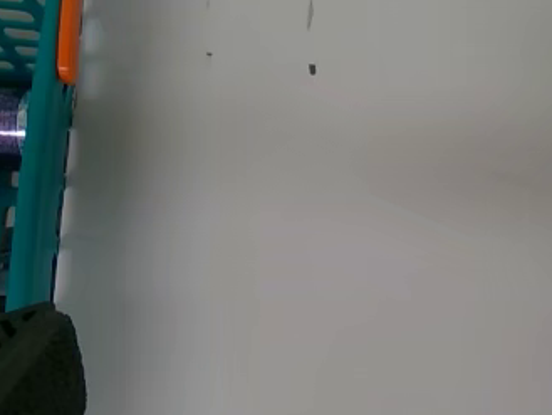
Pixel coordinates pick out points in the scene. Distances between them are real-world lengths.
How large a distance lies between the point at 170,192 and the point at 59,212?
0.184ft

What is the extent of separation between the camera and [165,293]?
0.345 m

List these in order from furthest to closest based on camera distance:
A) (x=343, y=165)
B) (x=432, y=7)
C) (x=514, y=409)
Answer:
(x=432, y=7) → (x=343, y=165) → (x=514, y=409)

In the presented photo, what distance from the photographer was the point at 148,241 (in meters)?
0.353

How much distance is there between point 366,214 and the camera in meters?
0.356

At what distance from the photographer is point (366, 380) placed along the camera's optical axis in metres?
0.328

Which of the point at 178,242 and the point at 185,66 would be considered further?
the point at 185,66

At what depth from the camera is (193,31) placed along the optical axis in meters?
0.392

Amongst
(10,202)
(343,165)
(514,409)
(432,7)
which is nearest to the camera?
(514,409)

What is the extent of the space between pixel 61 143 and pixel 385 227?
0.166 meters

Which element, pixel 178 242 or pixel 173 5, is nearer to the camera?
pixel 178 242

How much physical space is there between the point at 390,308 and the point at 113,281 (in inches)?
5.65

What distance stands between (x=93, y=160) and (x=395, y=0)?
0.197 m

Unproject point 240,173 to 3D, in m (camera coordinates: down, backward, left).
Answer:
(-0.018, -0.364, 0.018)

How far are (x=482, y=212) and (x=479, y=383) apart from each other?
9.4 cm

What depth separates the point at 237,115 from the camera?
37.5 cm

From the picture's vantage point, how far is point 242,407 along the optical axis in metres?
0.325

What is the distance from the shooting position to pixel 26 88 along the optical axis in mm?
525

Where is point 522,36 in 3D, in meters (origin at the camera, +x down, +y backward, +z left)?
(-0.104, -0.389, -0.149)

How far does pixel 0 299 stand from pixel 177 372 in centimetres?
14.8

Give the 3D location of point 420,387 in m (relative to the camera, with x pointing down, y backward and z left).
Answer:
(0.093, -0.326, -0.074)

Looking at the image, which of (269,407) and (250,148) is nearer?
(269,407)

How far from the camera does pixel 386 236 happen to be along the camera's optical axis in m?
0.352
